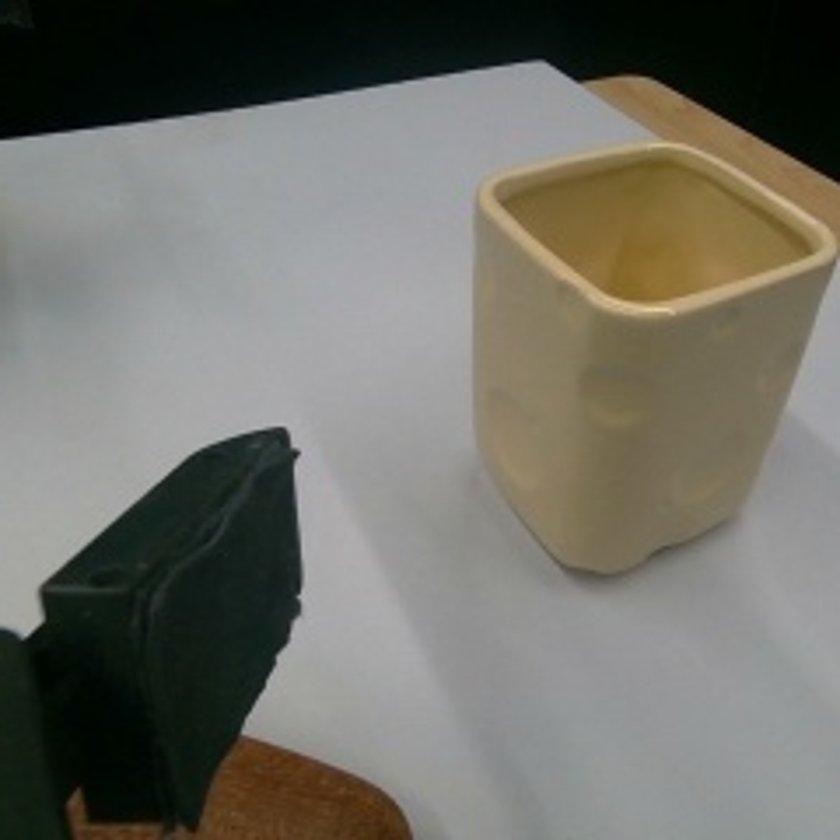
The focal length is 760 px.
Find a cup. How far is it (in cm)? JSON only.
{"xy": [652, 267], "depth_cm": 26.3}
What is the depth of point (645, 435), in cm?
20.1
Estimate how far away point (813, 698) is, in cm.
22.3
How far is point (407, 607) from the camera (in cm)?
24.0
